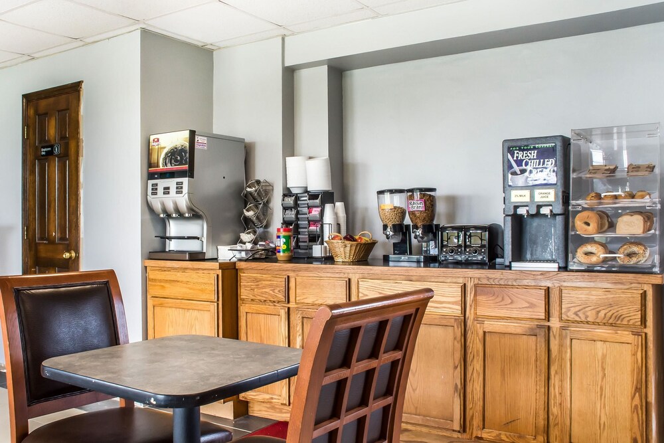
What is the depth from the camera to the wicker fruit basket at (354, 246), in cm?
382.6
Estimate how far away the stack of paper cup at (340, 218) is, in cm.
426.6
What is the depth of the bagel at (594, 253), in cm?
302.7
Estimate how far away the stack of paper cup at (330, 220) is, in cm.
418.8
